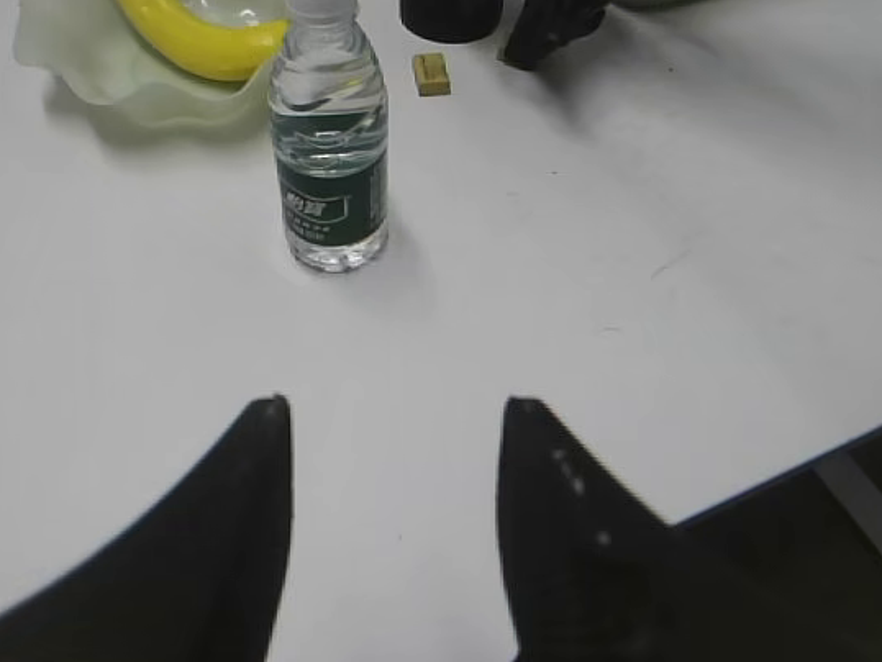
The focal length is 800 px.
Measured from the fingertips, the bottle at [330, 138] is 27 cm away.
